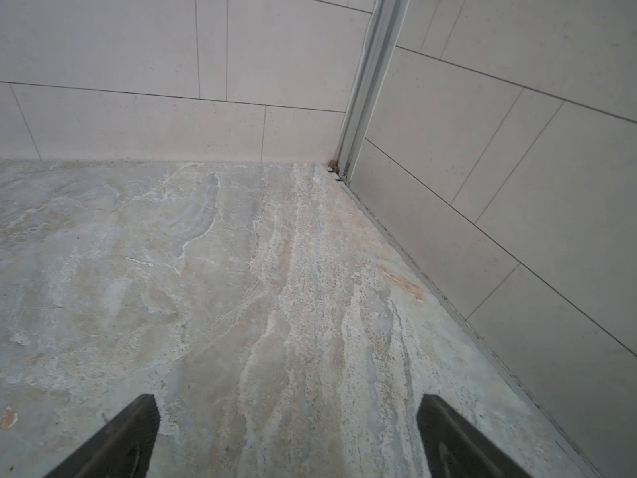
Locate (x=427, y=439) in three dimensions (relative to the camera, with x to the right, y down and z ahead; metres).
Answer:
(0.034, 0.058, 0.085)

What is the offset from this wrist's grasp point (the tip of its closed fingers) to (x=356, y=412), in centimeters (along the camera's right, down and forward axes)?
(3.9, 5.6, 9.3)

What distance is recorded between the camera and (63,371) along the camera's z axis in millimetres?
148

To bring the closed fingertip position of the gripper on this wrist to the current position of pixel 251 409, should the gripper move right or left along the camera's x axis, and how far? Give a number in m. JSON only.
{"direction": "left", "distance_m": 0.031}

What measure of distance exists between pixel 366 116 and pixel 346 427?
0.429 m

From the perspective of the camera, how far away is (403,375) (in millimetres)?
215

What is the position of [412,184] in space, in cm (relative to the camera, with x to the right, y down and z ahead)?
(13.0, -7.0, 40.6)

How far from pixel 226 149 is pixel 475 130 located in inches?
13.40

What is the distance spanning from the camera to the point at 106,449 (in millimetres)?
58

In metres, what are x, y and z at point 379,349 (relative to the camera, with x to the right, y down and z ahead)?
(0.049, 0.087, 0.226)

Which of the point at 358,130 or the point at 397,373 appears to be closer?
the point at 397,373

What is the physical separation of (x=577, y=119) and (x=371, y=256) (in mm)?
197

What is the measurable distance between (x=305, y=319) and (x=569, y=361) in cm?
23.9

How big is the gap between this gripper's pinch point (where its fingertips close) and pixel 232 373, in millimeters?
106

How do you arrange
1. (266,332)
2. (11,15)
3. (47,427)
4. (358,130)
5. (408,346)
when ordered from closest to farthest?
(47,427) < (266,332) < (408,346) < (11,15) < (358,130)

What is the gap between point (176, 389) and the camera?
0.526ft

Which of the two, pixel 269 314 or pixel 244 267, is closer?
pixel 269 314

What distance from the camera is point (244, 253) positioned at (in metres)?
0.269

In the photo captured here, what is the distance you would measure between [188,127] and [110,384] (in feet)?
1.137

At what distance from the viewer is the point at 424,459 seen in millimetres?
173

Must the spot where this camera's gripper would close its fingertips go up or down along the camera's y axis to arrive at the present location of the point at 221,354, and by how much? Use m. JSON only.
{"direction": "down", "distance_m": 0.023}

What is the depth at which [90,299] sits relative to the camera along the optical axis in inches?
7.42

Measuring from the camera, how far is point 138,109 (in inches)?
13.82

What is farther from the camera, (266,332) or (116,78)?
(116,78)

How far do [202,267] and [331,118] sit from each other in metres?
0.349

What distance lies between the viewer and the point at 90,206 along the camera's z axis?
0.865 feet

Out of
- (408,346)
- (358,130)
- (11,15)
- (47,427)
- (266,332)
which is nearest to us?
(47,427)
